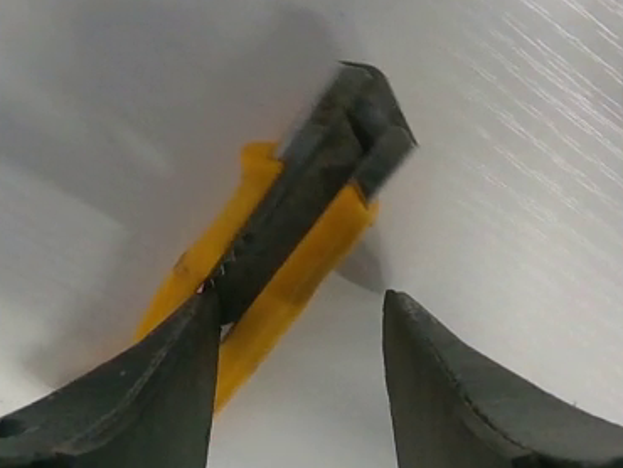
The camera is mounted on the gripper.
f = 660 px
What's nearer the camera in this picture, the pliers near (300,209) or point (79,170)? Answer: It looks like the pliers near (300,209) is nearer.
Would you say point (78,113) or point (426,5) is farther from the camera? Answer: Point (78,113) is more distant.
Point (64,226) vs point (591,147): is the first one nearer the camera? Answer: No.
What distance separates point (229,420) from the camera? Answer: Roughly 190 mm.
